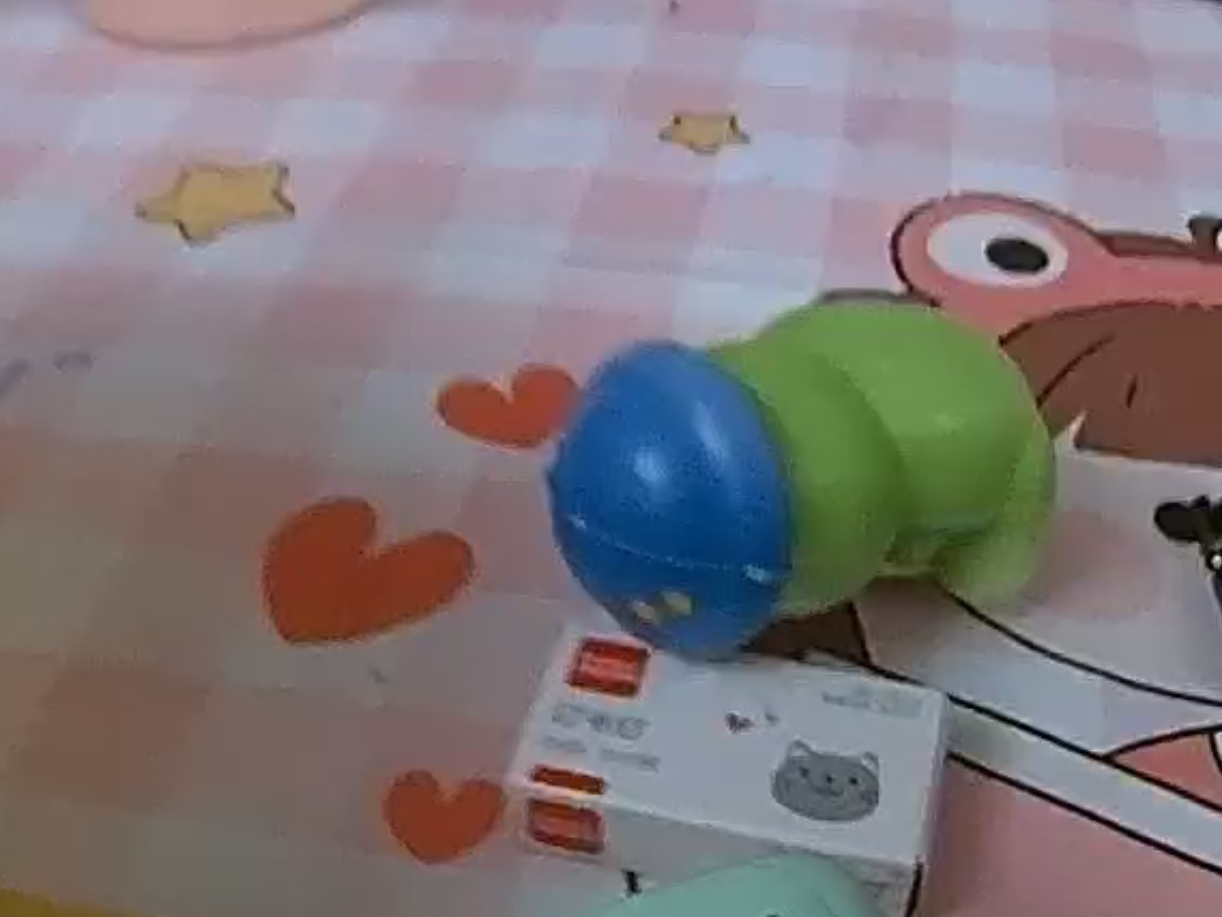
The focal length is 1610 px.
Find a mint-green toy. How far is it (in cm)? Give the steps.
Position in the image: (825, 454)
Edges: (771, 325), (826, 607)
Span in pixels = sqrt((826 - 771)**2 + (607 - 325)**2) = 287 px
Physical span ~ 3.8 cm
Distance = focal length * physical span / span in pixels = 1610 * 3.8 / 287 = 21.3 cm
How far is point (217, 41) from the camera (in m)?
0.39
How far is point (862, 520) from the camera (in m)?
0.20
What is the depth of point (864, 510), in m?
0.20
